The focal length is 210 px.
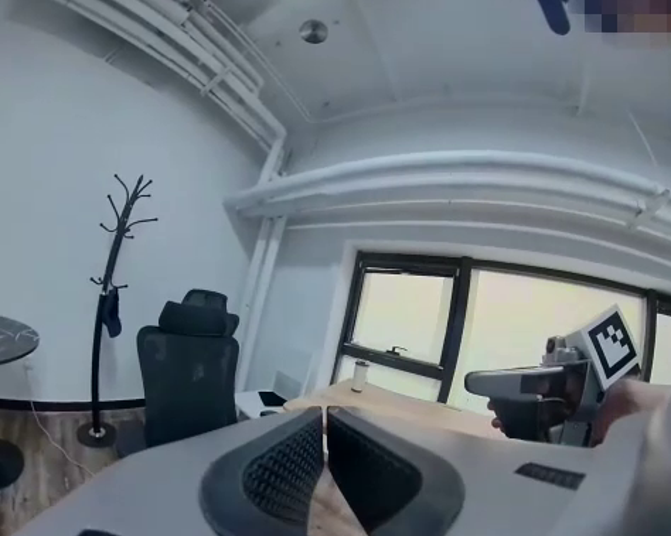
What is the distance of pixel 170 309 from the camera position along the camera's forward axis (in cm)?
85.5

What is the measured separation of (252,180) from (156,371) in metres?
2.043

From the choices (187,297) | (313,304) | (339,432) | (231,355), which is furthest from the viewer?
(313,304)

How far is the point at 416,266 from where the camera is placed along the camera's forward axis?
1715 millimetres

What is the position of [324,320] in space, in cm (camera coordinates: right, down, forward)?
(-8.3, 41.2, 163.7)

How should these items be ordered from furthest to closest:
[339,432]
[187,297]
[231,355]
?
[187,297]
[231,355]
[339,432]

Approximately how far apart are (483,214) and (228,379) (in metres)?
1.827

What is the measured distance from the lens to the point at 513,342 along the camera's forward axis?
1.234 metres

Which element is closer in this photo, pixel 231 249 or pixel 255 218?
pixel 231 249

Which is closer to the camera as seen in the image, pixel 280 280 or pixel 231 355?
pixel 231 355

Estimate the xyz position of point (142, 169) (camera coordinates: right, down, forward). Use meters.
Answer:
(-1.407, -0.804, 1.205)

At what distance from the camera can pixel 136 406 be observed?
1.098 meters

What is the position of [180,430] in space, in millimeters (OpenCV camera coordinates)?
(-655, 664, 601)

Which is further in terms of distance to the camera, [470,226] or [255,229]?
[255,229]

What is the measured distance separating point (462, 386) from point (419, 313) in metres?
0.657

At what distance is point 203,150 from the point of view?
1.637m

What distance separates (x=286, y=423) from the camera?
0.261ft

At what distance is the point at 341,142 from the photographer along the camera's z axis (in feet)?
6.436

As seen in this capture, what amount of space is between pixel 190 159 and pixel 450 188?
197.5 centimetres

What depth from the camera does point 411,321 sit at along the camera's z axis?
65.07 inches

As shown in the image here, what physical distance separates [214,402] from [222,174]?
1.928m

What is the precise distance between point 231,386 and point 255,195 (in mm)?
1512

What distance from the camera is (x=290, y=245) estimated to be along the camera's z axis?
207.5 centimetres
